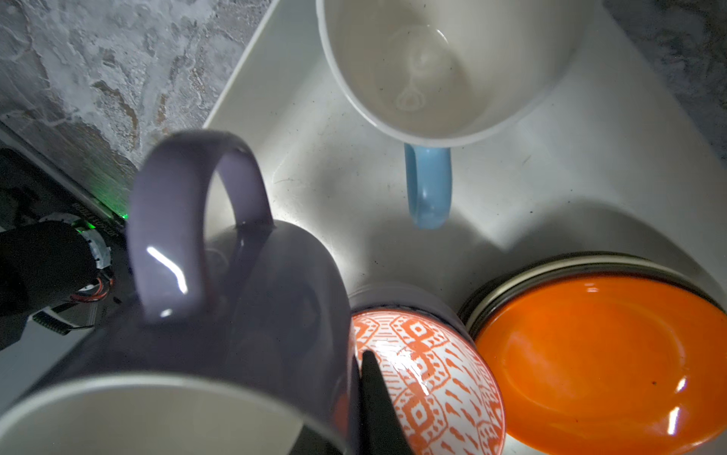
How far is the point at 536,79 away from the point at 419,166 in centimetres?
4.3

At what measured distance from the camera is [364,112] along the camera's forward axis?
0.276ft

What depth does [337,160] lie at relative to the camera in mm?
194

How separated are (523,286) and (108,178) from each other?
34.5 centimetres

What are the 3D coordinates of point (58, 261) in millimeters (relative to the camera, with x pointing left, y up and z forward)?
(236, -31, 204)

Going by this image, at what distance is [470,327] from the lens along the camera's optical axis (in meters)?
0.184

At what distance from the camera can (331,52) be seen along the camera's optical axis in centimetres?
8.1

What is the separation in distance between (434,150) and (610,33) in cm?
16.6

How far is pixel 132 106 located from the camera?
0.208 m

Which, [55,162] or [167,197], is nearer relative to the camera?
[167,197]

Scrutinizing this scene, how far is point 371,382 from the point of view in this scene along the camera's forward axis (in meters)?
0.076

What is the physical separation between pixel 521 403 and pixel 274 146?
26.6cm

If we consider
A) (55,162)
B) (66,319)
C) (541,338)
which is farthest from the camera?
(66,319)

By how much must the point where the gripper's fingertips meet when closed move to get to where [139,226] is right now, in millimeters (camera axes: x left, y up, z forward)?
(40, 49, -45)

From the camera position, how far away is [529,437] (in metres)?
0.196

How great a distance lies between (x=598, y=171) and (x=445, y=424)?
0.187m

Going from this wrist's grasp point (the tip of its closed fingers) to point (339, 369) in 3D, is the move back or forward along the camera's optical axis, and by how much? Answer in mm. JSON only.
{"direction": "back", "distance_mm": 21}

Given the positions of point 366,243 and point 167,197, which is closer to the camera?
point 167,197

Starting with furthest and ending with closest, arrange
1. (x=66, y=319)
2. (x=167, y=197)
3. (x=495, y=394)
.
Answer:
(x=66, y=319) > (x=495, y=394) > (x=167, y=197)

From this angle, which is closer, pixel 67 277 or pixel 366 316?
pixel 366 316

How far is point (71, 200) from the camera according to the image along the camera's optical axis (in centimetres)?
23.4

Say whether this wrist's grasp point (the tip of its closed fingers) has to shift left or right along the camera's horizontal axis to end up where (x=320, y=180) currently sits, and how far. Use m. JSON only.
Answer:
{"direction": "left", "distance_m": 0.023}

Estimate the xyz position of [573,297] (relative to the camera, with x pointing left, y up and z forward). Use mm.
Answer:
(-137, -44, 157)

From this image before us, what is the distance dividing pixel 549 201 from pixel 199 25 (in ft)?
0.925

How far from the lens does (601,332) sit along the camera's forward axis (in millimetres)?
169

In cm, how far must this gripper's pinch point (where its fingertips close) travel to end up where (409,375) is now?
7.6

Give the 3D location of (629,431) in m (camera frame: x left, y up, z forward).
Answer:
(-0.197, -0.139, 0.180)
